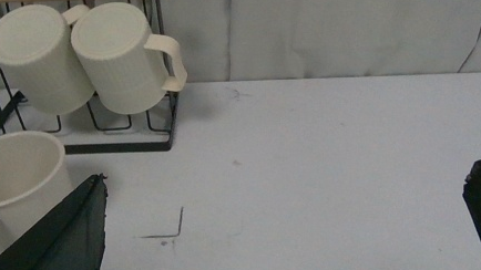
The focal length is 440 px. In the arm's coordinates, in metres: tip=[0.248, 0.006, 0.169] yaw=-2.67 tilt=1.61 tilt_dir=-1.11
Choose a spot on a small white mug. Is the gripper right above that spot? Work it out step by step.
Small white mug: at (13, 177)
Spot straight below the gripper: below the picture
Gap right in the picture: about -0.217 m
Gap up in the picture: about 0.240 m
Picture right, in the arm's axes = (cos(yaw), sin(yaw)) = (cos(-2.67), sin(-2.67)) = (-0.891, -0.454)
Picture up, in the arm's axes = (-sin(yaw), cos(yaw)) = (0.454, -0.891)
Move = gap right * picture right + gap up * picture up = -0.217 * (-0.891, -0.454) + 0.240 * (0.454, -0.891) = (0.302, -0.115) m
New position = tip + move = (0.248, 0.006) + (0.302, -0.115) = (0.550, -0.109) m
Length of the move = sqrt(0.302^2 + (-0.115)^2) = 0.323 m
Lined up (within 0.02 m)? 0.323 >= 0.02, so no
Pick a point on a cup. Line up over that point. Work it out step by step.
Cup: at (119, 51)
Spot straight below the gripper: below the picture
Gap right in the picture: about -0.115 m
Gap up in the picture: about 0.292 m
Picture right, in the arm's axes = (cos(yaw), sin(yaw)) = (cos(-2.67), sin(-2.67)) = (-0.891, -0.454)
Picture up, in the arm's axes = (-sin(yaw), cos(yaw)) = (0.454, -0.891)
Move = gap right * picture right + gap up * picture up = -0.115 * (-0.891, -0.454) + 0.292 * (0.454, -0.891) = (0.235, -0.208) m
New position = tip + move = (0.248, 0.006) + (0.235, -0.208) = (0.483, -0.202) m
Length of the move = sqrt(0.235^2 + (-0.208)^2) = 0.314 m
Lined up to begin with (within 0.02 m)? 0.314 >= 0.02, so no
